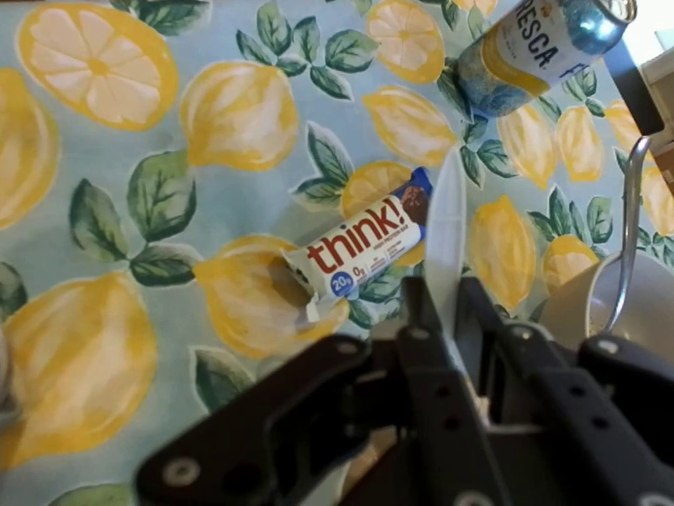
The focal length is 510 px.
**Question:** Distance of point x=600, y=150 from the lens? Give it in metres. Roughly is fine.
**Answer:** It's about 0.49 m away.

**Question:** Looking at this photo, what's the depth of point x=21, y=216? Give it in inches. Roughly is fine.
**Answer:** Roughly 9 in.

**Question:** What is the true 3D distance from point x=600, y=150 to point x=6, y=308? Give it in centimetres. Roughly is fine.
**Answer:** About 49 cm apart.

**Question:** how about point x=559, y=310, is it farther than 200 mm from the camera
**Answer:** Yes

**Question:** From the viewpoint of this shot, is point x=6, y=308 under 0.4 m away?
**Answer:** Yes

